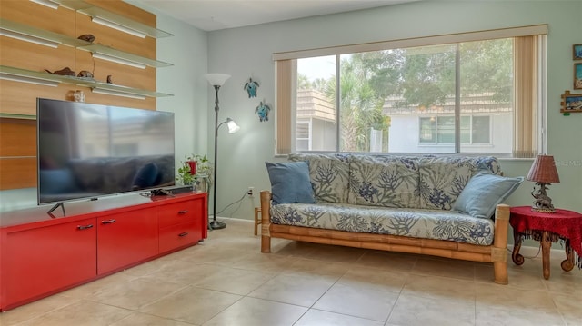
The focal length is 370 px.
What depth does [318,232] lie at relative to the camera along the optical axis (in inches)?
127

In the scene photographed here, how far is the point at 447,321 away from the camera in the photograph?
2.11 m

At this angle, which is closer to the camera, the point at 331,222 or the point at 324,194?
the point at 331,222

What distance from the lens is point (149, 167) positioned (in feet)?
11.2

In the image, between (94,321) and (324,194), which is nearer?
(94,321)

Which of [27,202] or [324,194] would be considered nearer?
[27,202]

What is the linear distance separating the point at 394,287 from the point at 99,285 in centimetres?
212

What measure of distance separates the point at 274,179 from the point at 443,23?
2.34 m

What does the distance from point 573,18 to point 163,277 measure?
417 cm

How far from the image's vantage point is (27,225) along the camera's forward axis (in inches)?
90.4

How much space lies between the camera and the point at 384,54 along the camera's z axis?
4078 millimetres

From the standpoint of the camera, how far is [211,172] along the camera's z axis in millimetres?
4875

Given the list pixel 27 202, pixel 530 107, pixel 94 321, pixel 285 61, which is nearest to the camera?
pixel 94 321

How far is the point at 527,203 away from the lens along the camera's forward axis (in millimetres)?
3527

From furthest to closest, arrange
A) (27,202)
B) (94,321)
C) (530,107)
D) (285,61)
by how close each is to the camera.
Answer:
(285,61)
(530,107)
(27,202)
(94,321)

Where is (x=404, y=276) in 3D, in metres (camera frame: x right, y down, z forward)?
(0.88, 0.88, 2.85)

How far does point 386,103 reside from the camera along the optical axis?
4.08 metres

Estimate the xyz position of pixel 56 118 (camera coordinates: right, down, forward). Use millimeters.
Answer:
(-1644, -313, 2582)

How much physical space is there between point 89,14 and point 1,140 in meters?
1.36

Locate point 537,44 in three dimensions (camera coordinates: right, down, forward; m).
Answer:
(2.30, -1.10, 3.43)

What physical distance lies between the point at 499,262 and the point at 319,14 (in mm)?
3122

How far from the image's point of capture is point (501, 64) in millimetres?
3627

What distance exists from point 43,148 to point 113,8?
1.76 metres
